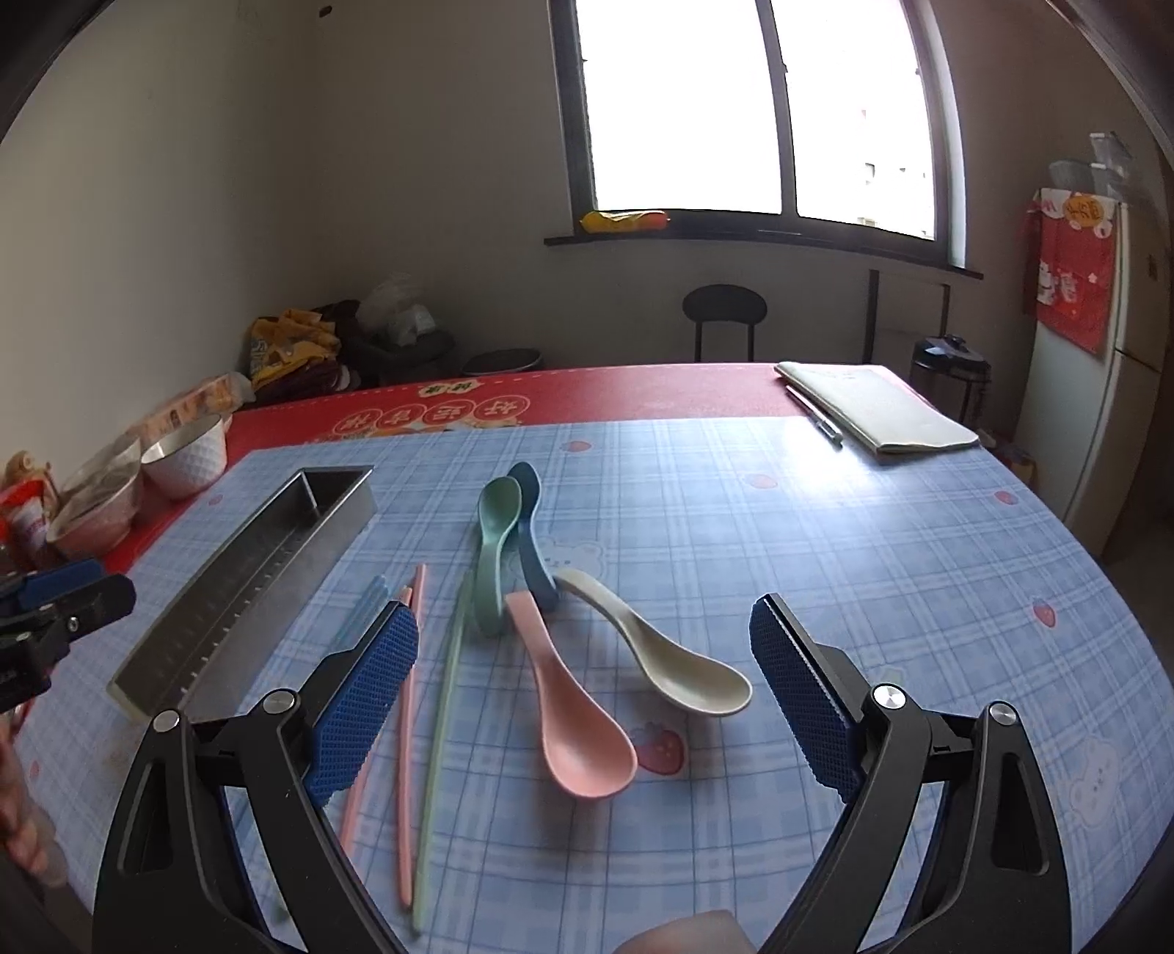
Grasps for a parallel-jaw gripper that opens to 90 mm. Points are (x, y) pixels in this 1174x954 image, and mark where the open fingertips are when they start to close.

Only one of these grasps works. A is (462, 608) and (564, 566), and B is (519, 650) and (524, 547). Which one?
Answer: A

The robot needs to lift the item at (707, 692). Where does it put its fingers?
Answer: [[499, 649], [621, 593]]

